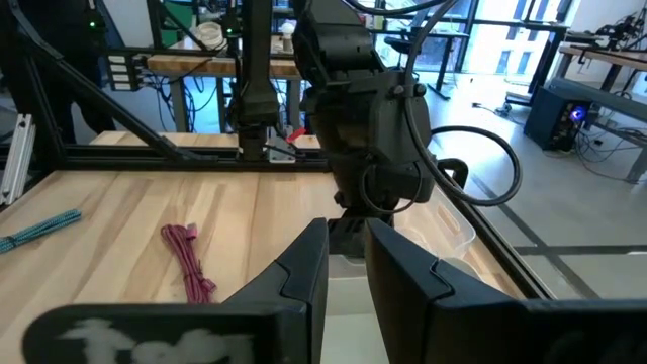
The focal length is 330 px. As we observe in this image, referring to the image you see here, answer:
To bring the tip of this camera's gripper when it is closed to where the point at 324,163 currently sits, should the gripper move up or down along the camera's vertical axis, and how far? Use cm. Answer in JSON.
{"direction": "up", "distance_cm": 5.2}

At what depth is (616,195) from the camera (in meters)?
2.370

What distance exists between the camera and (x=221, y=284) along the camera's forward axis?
0.396 metres

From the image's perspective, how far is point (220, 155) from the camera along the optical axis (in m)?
0.651

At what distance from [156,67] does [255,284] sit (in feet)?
5.524

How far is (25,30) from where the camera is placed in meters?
0.488

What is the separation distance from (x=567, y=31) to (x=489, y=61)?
111.2cm

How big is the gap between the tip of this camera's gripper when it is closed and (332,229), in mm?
215

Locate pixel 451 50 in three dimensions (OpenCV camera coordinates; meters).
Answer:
(1.746, -1.762, 4.451)

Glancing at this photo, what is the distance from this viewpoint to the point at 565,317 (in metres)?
0.035

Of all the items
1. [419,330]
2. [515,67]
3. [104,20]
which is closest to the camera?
[419,330]

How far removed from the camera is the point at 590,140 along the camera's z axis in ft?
10.322

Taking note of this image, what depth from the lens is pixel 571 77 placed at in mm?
3230

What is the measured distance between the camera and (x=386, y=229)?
96mm

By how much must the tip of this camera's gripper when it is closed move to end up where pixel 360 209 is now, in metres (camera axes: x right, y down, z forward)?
(0.028, 0.012, 0.227)

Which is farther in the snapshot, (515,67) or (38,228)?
(515,67)

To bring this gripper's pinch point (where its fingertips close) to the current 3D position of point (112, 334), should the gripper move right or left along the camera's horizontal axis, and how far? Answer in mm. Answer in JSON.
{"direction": "left", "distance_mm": 32}

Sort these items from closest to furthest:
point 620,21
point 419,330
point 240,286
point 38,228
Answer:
1. point 419,330
2. point 240,286
3. point 38,228
4. point 620,21

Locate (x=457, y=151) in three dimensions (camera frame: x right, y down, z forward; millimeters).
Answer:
(1171, -252, 2859)

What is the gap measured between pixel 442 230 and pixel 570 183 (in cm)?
261.5

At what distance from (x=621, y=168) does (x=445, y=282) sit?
3.703 metres

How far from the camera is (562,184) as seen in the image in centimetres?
247.0

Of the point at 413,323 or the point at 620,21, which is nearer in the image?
the point at 413,323

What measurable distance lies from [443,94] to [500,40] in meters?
1.074

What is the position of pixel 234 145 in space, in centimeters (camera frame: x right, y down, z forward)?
(-19.2, -7.6, 72.0)

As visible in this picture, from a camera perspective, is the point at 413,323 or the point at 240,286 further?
the point at 240,286

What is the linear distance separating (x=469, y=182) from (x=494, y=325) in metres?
2.582
